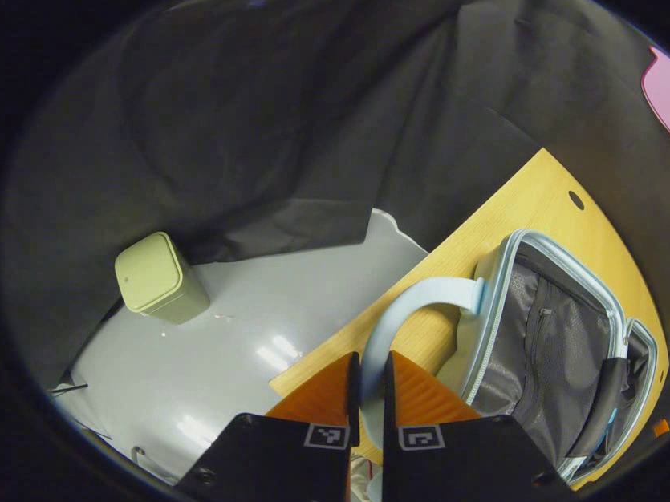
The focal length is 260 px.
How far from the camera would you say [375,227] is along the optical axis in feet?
3.481

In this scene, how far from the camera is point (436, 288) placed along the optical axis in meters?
0.146

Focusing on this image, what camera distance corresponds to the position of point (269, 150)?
0.515m

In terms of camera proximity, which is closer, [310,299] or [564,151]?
[564,151]

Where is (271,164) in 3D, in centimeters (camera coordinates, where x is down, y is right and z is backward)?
(-22.8, -15.5, -56.4)

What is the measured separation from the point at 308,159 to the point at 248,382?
759 mm

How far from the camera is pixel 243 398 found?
2.102ft

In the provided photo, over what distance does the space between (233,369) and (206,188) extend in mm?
596

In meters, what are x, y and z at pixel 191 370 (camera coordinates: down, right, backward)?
(0.420, -0.479, -0.648)

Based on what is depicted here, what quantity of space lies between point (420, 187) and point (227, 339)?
86.6 centimetres

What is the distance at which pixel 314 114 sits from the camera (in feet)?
1.590

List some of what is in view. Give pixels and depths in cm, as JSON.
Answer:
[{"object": "handle", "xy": [403, 303], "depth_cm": 14.0}, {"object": "suitcase", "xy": [554, 345], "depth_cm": 15.3}, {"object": "table", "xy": [546, 200], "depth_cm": 32.9}, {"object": "small green bin", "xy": [156, 277], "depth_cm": 54.1}]

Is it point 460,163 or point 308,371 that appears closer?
point 308,371

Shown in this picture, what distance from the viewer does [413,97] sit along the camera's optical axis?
21.81 inches

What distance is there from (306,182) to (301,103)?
12.28 inches

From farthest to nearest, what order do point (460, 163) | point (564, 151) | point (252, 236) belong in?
point (252, 236)
point (460, 163)
point (564, 151)

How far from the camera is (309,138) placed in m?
0.560

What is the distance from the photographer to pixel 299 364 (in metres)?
0.148
